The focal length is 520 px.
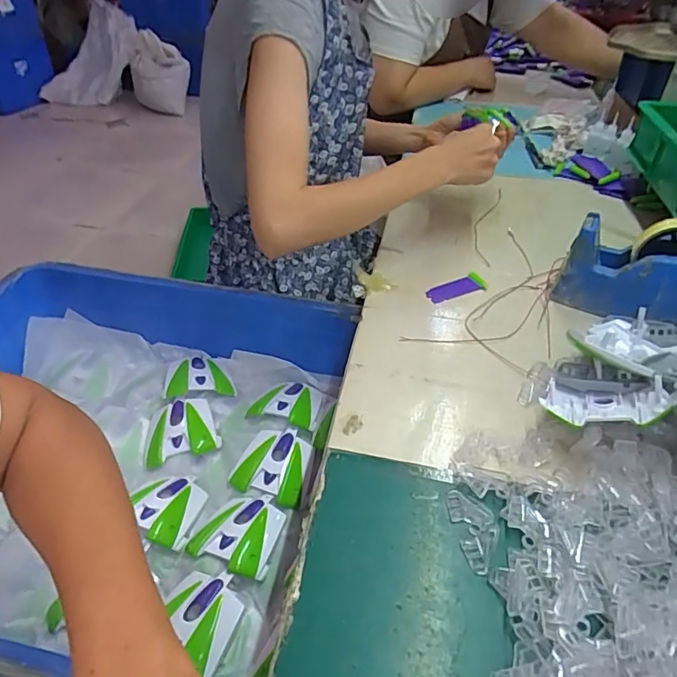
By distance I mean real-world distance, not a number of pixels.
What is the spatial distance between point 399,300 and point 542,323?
167mm

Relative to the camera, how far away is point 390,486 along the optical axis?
1.390 ft

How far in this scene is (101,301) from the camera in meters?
0.78

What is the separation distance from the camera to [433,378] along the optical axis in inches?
20.55

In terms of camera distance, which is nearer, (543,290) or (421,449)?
(421,449)

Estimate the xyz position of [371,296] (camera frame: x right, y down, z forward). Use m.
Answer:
(0.039, -0.050, 0.621)

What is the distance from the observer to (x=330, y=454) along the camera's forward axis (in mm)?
448

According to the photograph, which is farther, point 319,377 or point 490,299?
point 319,377

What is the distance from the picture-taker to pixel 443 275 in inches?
25.83

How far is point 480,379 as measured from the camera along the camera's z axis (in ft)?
1.70

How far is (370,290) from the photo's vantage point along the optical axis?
0.63 meters

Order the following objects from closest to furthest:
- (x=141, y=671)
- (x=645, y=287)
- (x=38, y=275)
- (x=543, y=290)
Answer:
(x=141, y=671) < (x=645, y=287) < (x=543, y=290) < (x=38, y=275)

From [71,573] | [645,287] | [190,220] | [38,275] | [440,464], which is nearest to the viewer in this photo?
[71,573]

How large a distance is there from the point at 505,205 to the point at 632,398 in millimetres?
435

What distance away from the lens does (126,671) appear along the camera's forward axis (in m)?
0.25

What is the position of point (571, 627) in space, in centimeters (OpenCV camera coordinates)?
(14.3, 17.8, 31.9)

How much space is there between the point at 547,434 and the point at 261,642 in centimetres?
33.1

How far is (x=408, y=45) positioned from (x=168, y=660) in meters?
1.31

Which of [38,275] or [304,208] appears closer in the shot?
[304,208]

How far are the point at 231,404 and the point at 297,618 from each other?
0.41 m

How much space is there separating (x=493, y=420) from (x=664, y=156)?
537 millimetres

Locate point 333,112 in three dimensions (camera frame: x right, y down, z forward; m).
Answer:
(-0.007, -0.309, 0.708)

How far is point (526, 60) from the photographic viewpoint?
147.1 centimetres
